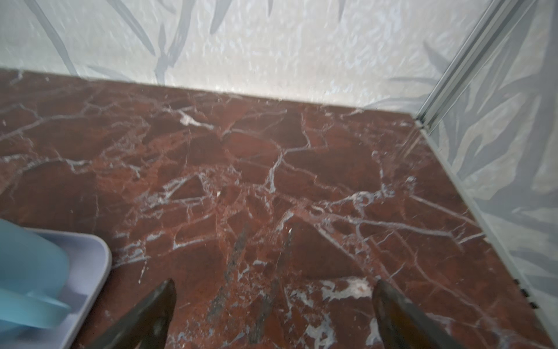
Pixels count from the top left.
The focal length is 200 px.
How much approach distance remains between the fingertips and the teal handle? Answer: Approx. 2.1 cm
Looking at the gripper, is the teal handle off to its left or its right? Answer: Left
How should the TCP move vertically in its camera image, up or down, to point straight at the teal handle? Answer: Down
